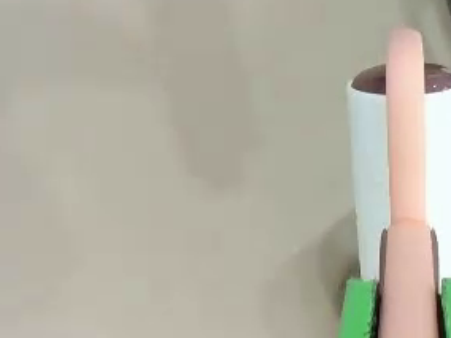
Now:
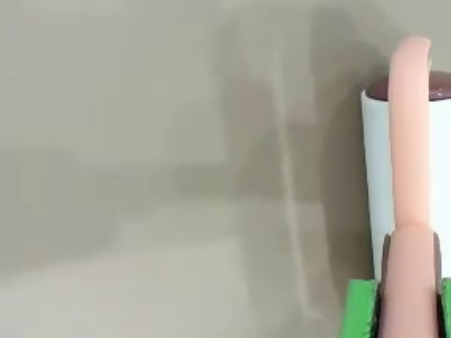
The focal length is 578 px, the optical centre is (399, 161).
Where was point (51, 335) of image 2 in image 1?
out of view
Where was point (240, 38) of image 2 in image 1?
out of view
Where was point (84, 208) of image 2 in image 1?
out of view
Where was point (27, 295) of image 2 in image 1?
out of view
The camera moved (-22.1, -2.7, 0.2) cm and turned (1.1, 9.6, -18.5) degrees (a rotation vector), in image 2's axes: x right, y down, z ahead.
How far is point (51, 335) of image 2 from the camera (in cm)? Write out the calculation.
Match in image 1: out of view, so can't triangulate
Estimated depth ≈ 14.6 cm
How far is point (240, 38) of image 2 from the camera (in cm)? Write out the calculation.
Match in image 1: out of view, so can't triangulate
Estimated depth ≈ 18.1 cm
